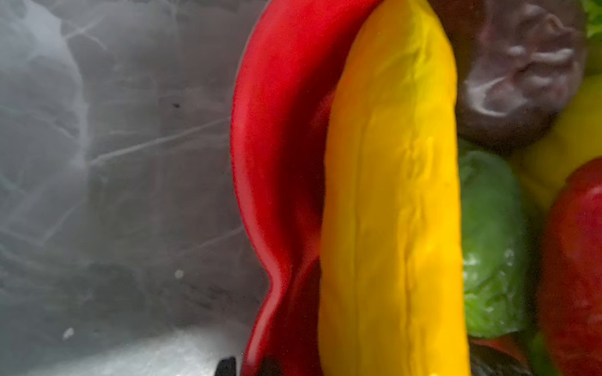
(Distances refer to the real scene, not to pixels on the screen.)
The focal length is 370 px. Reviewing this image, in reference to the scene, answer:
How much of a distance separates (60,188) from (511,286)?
5.36 inches

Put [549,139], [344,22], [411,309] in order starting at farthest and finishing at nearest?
[549,139] > [344,22] > [411,309]

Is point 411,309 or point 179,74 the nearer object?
point 411,309

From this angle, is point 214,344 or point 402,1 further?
point 214,344

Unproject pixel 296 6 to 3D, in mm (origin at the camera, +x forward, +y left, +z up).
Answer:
(80, 1, 38)

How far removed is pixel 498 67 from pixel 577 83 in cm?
2.6

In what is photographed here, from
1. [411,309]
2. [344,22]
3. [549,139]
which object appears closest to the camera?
[411,309]

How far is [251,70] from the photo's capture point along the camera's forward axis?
7.5 cm

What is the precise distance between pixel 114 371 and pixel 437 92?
0.126m

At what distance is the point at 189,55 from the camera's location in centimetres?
12.5

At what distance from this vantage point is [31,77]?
0.106 meters

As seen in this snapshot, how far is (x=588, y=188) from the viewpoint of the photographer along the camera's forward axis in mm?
101

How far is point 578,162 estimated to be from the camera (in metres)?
0.111

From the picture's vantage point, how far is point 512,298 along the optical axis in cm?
10.8

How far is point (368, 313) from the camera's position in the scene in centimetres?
7.5

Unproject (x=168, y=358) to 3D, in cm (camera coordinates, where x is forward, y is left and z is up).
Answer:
(12.6, 4.7, -5.6)

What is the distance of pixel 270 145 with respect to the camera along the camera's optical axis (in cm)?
8.6

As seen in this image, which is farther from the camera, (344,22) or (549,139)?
(549,139)

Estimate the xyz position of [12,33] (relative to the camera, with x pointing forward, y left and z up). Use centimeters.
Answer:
(10.4, 9.2, 4.6)

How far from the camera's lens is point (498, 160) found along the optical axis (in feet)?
0.363

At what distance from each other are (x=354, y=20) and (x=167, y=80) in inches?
2.63

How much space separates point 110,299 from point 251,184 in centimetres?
7.6

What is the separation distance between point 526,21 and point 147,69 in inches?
4.45
